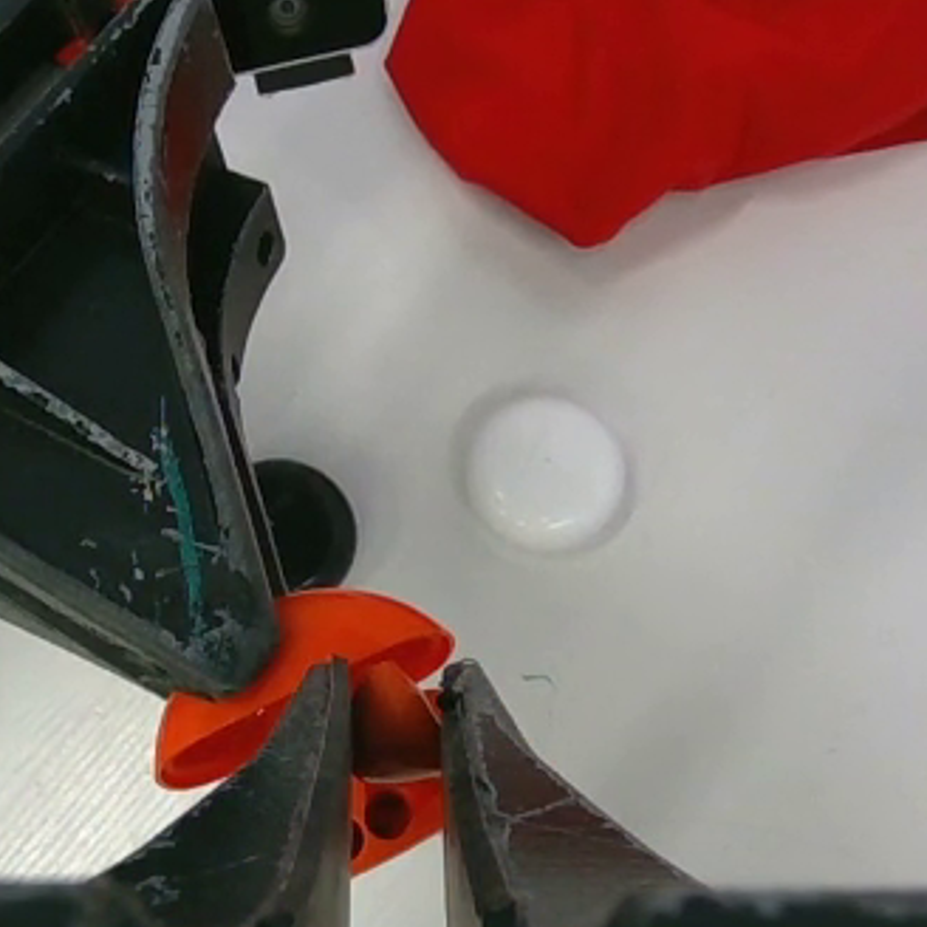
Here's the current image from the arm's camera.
Say the depth of the red cloth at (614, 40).
[A] 353 mm [B] 497 mm [C] 699 mm
Answer:
A
how far left-right is the red cloth relative to the hand
[A] 67 mm right [B] 67 mm left
Answer:
A
